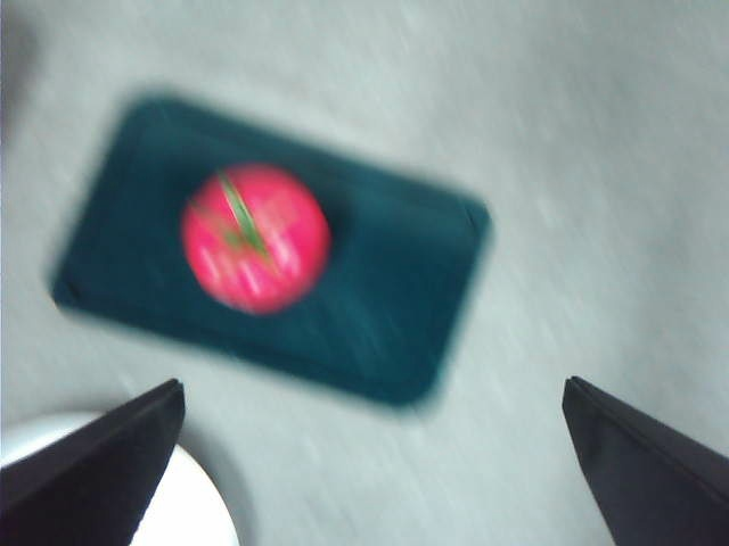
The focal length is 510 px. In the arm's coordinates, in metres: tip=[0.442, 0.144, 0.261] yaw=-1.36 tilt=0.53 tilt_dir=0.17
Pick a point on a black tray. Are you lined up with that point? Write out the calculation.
Black tray: at (368, 334)
Going straight down, the gripper lands at: (363, 368)
Error right in the image ≈ 0.004 m
Error up in the image ≈ 0.022 m
Image right, in the arm's axes = (cos(yaw), sin(yaw)) = (cos(-1.36), sin(-1.36)) = (0.209, -0.978)
Image up, in the arm's axes = (-sin(yaw), cos(yaw)) = (0.978, 0.209)
Move = error right * image right + error up * image up = 0.004 * (0.209, -0.978) + 0.022 * (0.978, 0.209) = (0.022, 0.001) m
Target = tip + move = (0.442, 0.144) + (0.022, 0.001) = (0.464, 0.145) m
Distance to move = sqrt(0.022^2 + 0.001^2) = 0.022 m
Lined up (within 0.02 m)? 0.022 >= 0.02, so no
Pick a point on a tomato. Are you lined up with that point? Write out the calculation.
Tomato: at (256, 238)
Going straight down, the gripper lands at: (363, 368)
Error right in the image ≈ -0.060 m
Error up in the image ≈ 0.071 m
Image right, in the arm's axes = (cos(yaw), sin(yaw)) = (cos(-1.36), sin(-1.36)) = (0.209, -0.978)
Image up, in the arm's axes = (-sin(yaw), cos(yaw)) = (0.978, 0.209)
Move = error right * image right + error up * image up = -0.060 * (0.209, -0.978) + 0.071 * (0.978, 0.209) = (0.057, 0.074) m
Target = tip + move = (0.442, 0.144) + (0.057, 0.074) = (0.499, 0.218) m
Distance to move = sqrt(0.057^2 + 0.074^2) = 0.093 m
Lined up (within 0.02 m)? 0.093 >= 0.02, so no
